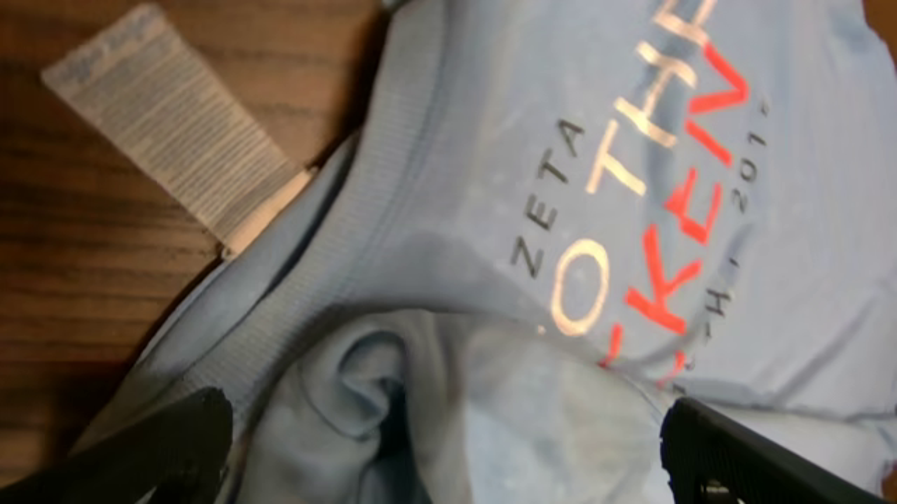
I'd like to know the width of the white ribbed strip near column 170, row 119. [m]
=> 0.027 m
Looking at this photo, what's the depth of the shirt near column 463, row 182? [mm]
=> 148 mm
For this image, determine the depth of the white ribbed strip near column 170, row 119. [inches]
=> 4.1 in
